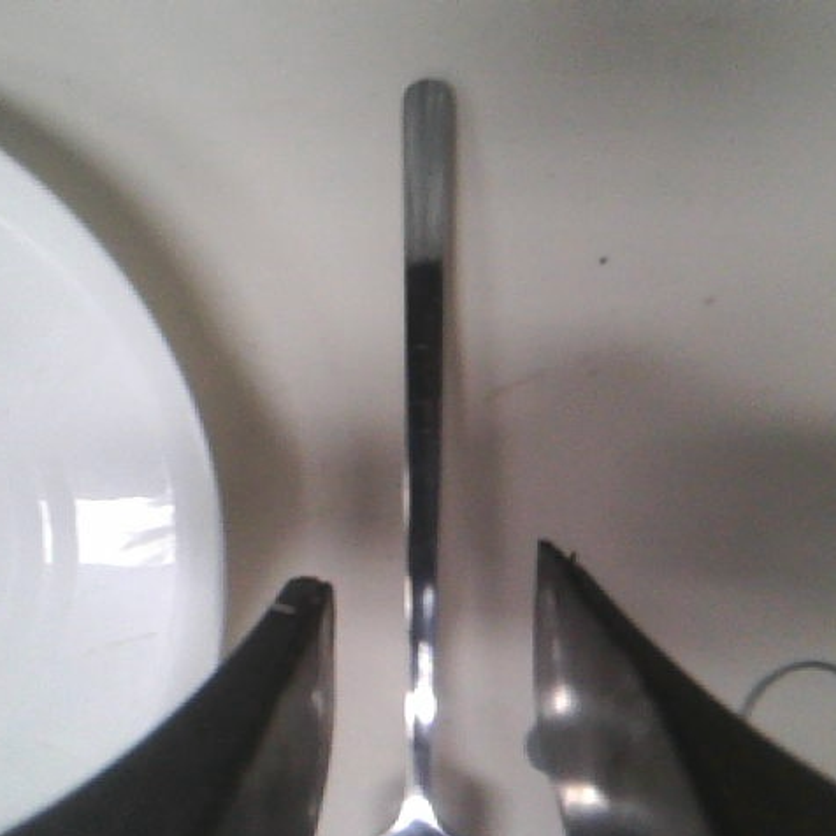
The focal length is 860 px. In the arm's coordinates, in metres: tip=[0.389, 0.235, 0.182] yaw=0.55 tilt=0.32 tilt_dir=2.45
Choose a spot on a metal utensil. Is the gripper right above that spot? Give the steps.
Metal utensil: at (425, 109)
Going straight down, the gripper lands at: (473, 545)
Error right in the picture ≈ -0.007 m
Error up in the picture ≈ 0.084 m
Picture right, in the arm's axes = (cos(yaw), sin(yaw)) = (cos(0.55), sin(0.55)) = (0.853, 0.523)
Picture up, in the arm's axes = (-sin(yaw), cos(yaw)) = (-0.523, 0.853)
Move = error right · picture right + error up · picture up = -0.007 · (0.853, 0.523) + 0.084 · (-0.523, 0.853) = (-0.050, 0.068) m
Target = tip + move = (0.389, 0.235) + (-0.050, 0.068) = (0.339, 0.303) m
Distance to move = √((-0.050)² + 0.068²) = 0.084 m
Lined up (within 0.02 m)? 0.084 ≥ 0.02, so no
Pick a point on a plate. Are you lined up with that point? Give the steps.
Plate: at (44, 534)
Going straight down, the gripper lands at: (473, 545)
Error right in the picture ≈ -0.085 m
Error up in the picture ≈ 0.005 m
Picture right, in the arm's axes = (cos(yaw), sin(yaw)) = (cos(0.55), sin(0.55)) = (0.853, 0.523)
Picture up, in the arm's axes = (-sin(yaw), cos(yaw)) = (-0.523, 0.853)
Move = error right · picture right + error up · picture up = -0.085 · (0.853, 0.523) + 0.005 · (-0.523, 0.853) = (-0.075, -0.040) m
Target = tip + move = (0.389, 0.235) + (-0.075, -0.040) = (0.314, 0.195) m
Distance to move = √((-0.075)² + (-0.040)²) = 0.085 m
Lined up (within 0.02 m)? 0.085 ≥ 0.02, so no
